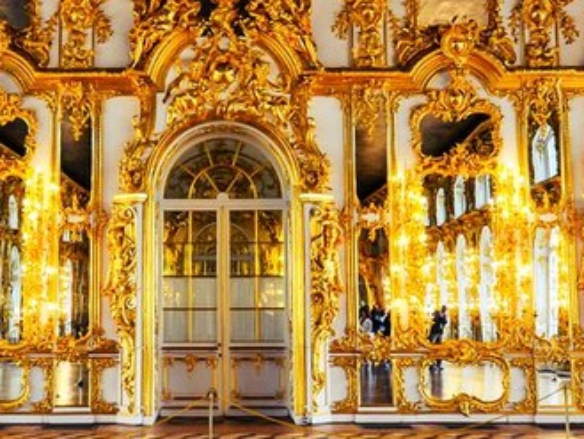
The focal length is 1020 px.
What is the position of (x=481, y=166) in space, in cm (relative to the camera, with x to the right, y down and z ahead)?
(226, -65, 1245)

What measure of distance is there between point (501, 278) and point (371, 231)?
1610mm

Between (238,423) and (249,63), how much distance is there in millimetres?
4231

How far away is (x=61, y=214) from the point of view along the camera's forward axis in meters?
12.0

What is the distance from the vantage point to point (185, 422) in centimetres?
1219

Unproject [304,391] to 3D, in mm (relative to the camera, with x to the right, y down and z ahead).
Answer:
(131, 2004, 12138)

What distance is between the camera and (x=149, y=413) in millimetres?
12016

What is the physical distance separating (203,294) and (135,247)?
118 cm

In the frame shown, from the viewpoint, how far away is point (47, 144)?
1213 centimetres

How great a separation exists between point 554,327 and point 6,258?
649 cm

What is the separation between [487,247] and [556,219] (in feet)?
2.87

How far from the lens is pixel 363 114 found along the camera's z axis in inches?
488

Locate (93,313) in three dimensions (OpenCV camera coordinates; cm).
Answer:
(-235, 111, 1202)

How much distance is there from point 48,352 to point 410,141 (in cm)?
497

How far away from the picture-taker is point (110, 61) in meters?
12.3

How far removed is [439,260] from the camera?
40.3 ft

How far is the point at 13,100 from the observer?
12.1 metres

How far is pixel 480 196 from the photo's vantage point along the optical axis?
12461 millimetres
